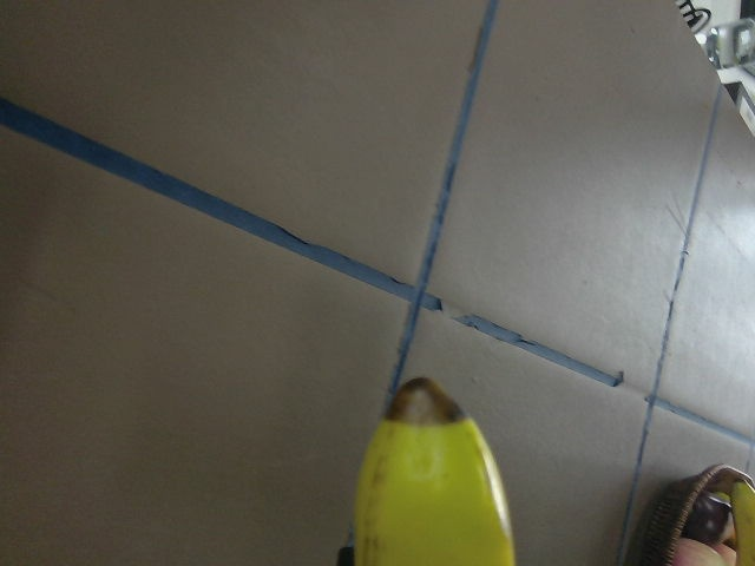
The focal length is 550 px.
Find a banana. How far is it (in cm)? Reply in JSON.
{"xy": [431, 498], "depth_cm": 14.8}
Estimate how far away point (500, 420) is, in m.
0.446
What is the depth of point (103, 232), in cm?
24.7
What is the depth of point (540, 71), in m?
0.441
